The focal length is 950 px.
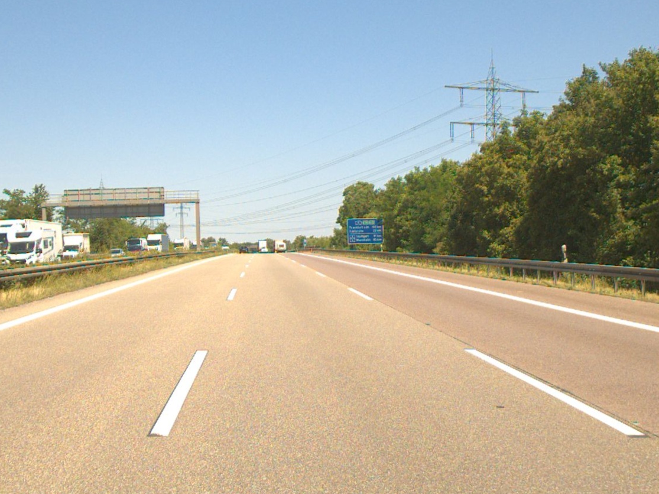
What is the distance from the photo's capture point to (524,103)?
60965 mm

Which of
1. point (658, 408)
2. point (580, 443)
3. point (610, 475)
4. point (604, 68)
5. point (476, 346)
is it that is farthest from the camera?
point (604, 68)

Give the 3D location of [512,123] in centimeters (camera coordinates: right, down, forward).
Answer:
(1171, -750, 6125)

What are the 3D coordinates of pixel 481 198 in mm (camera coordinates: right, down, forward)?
(9219, -2819, 58379)

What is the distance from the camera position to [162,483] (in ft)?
19.9

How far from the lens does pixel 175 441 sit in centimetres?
733

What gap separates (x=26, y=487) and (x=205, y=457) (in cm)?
133

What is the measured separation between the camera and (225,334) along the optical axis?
15.8 m

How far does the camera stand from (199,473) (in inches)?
246

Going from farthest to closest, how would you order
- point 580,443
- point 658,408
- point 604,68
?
point 604,68 > point 658,408 > point 580,443

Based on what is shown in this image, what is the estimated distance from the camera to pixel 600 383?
10229mm

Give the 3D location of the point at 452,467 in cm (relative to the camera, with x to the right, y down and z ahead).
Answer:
(83, 142, 652)

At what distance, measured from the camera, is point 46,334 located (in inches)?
633

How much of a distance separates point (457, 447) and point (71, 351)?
25.5ft

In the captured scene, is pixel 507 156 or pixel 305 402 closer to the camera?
pixel 305 402

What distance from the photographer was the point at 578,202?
42876 millimetres

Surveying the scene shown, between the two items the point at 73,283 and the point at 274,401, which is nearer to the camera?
the point at 274,401

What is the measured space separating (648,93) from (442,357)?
101 ft

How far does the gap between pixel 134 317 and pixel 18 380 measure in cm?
904

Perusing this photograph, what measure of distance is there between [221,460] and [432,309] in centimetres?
1502

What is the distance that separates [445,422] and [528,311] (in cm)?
1319

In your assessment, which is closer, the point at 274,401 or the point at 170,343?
the point at 274,401

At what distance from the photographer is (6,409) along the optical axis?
872 centimetres
